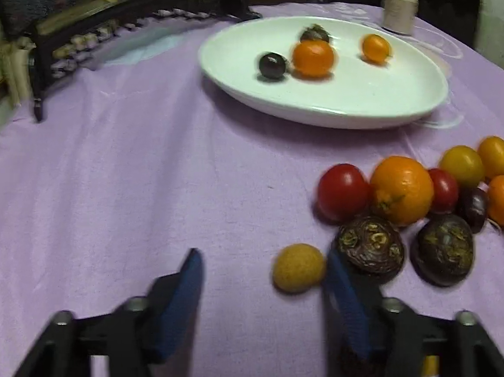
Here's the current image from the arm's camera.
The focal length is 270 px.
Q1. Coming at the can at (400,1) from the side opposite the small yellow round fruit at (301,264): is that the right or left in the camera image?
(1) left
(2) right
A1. (2)

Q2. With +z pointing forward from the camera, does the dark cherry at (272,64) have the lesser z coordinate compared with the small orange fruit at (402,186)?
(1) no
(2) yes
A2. (1)

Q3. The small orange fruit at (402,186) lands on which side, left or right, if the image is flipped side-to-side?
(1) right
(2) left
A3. (2)

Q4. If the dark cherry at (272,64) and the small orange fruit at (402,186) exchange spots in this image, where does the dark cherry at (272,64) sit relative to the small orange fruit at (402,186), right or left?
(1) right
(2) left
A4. (1)

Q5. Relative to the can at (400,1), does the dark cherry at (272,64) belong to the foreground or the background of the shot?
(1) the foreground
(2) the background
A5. (1)

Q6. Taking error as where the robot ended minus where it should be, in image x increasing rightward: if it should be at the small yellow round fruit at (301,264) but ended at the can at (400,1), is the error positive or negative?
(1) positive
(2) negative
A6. (1)

